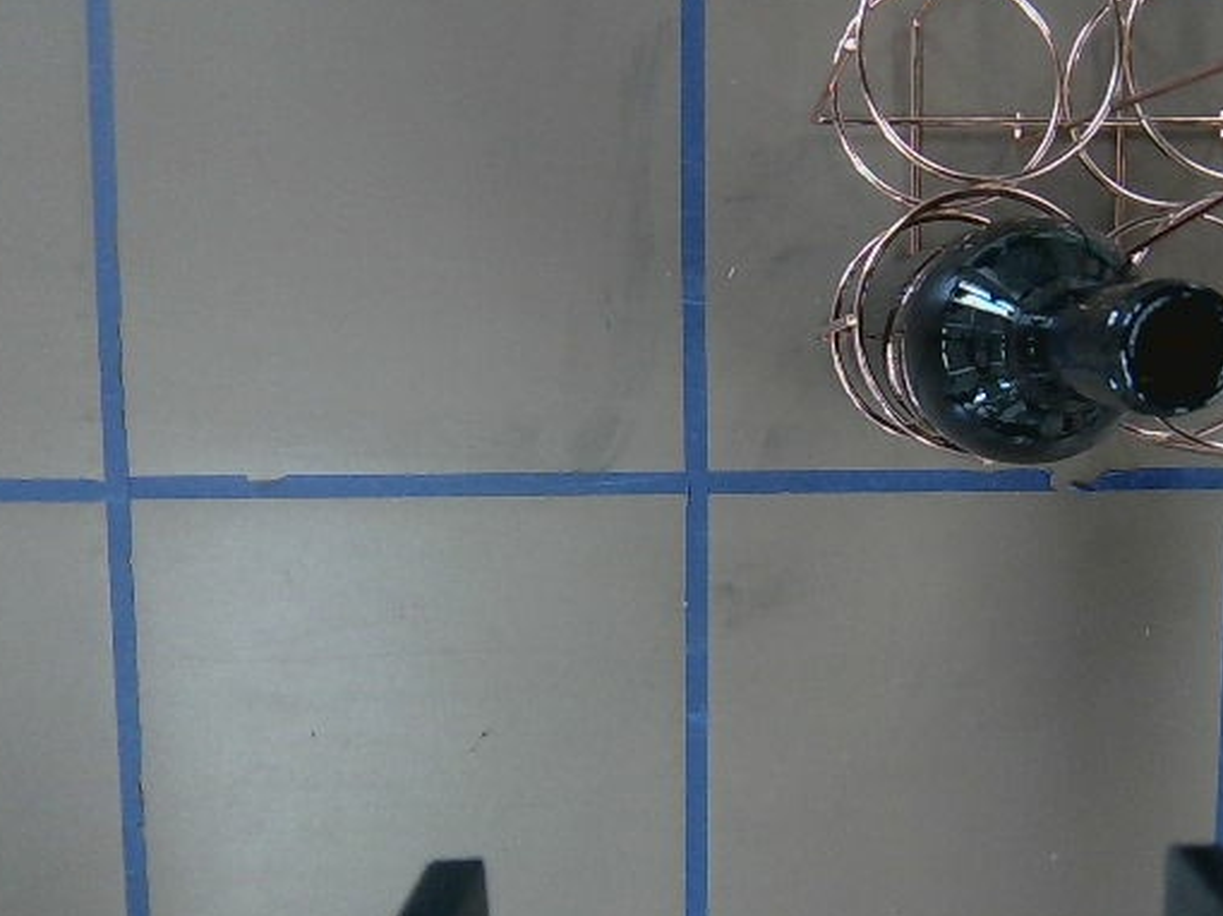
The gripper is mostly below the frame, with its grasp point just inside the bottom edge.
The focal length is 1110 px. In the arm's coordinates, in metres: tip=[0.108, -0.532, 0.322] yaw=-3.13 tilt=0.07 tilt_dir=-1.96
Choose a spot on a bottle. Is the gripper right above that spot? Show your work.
Bottle: at (1022, 336)
Where the gripper would land: (748, 580)
Offset right in the image ≈ 0.068 m
Offset up in the image ≈ 0.088 m
Image right, in the arm's axes = (cos(yaw), sin(yaw)) = (cos(-3.13), sin(-3.13)) = (-1.000, -0.012)
Image up, in the arm's axes = (-sin(yaw), cos(yaw)) = (0.012, -1.000)
Move = offset right × image right + offset up × image up = 0.068 × (-1.000, -0.012) + 0.088 × (0.012, -1.000) = (-0.067, -0.089) m
Target = tip + move = (0.108, -0.532) + (-0.067, -0.089) = (0.041, -0.621) m
Length of the move = √((-0.067)² + (-0.089)²) = 0.111 m
Lined up (within 0.02 m)? 0.111 ≥ 0.02, so no
